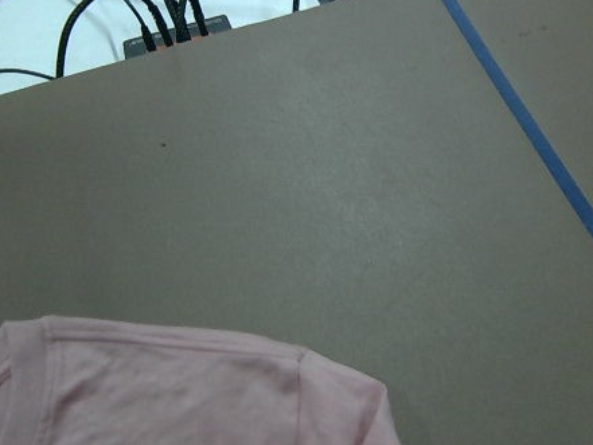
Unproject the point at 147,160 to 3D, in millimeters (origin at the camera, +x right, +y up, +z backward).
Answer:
(-89, 37, -380)

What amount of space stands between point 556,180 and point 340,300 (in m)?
0.145

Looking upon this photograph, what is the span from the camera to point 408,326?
319mm

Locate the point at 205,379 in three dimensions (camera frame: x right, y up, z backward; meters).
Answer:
(-0.044, -0.076, -0.313)

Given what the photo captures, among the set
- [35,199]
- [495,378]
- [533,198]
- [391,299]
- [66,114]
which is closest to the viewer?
[495,378]

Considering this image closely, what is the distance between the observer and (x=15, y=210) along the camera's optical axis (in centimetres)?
37.0

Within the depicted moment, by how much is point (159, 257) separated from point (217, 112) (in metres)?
0.103

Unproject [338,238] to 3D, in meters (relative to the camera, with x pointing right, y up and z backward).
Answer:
(0.023, -0.009, -0.346)

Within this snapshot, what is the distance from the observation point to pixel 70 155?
1.267 feet

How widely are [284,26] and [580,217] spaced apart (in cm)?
23.1

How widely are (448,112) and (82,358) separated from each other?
0.819 feet

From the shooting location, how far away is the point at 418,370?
308 mm

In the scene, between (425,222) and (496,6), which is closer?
(425,222)

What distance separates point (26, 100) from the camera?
40.9 cm

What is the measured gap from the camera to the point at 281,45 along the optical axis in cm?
41.8

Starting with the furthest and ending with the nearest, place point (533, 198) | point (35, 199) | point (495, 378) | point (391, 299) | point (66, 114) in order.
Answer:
point (66, 114) → point (35, 199) → point (533, 198) → point (391, 299) → point (495, 378)

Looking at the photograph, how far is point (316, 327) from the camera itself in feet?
1.057

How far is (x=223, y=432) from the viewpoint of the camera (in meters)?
0.300

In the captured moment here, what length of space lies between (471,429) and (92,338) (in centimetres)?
19.3

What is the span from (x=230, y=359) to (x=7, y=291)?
0.128 metres

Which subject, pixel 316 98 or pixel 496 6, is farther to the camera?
pixel 496 6

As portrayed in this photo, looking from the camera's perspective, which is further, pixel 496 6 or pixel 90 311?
pixel 496 6

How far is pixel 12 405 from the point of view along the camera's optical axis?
1.036 feet
